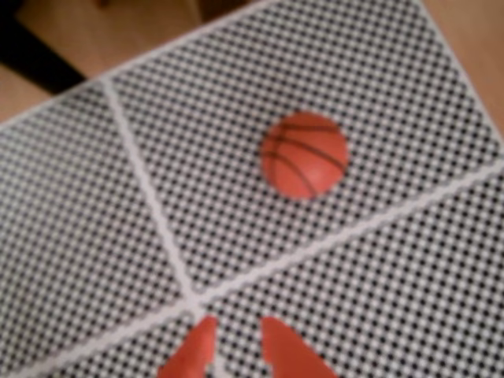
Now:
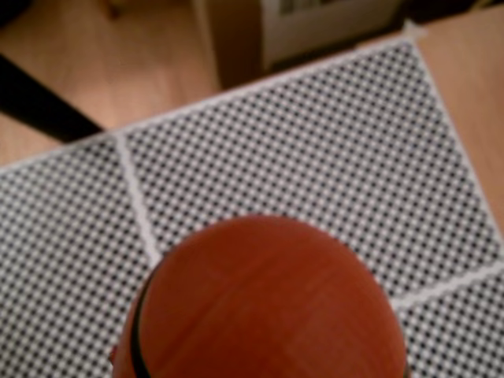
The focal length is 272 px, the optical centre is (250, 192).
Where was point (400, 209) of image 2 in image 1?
[391, 118]
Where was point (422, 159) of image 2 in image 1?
[409, 66]
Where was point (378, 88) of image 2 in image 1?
[357, 1]
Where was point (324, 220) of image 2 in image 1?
hidden
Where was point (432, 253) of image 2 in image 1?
[428, 158]
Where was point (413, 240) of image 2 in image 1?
[407, 148]
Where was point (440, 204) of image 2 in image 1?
[432, 109]
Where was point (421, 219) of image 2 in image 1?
[414, 126]
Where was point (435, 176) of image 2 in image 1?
[424, 82]
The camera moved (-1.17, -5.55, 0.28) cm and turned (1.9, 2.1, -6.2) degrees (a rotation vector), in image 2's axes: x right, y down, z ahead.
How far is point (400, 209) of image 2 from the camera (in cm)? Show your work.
In image 1: (391, 118)
Lens distortion: small
Corrected for the turn = (391, 118) rotated by (-1.9, -2.1, 6.2) degrees = (384, 144)
Shift in y = 144 - 209 = -65 px
Pixels from centre = 144 - 192 = -48 px
Depth = (focal length × move down - pixels from centre × move ahead) / shift = (272 × (-5.55) - (-48) × 0.28) / (-65) = (-1509.6 - (-13.44)) / (-65) = -1496.16 / (-65) = 23.0 cm
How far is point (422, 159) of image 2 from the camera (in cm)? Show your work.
In image 1: (409, 66)
Lens distortion: small
Corrected for the turn = (409, 66) rotated by (-1.9, -2.1, 6.2) degrees = (406, 96)
Shift in y = 96 - 159 = -63 px
Pixels from centre = 96 - 192 = -96 px
Depth = (focal length × move down - pixels from centre × move ahead) / shift = (272 × (-5.55) - (-96) × 0.28) / (-63) = (-1509.6 - (-26.88)) / (-63) = -1482.72 / (-63) = 23.5 cm
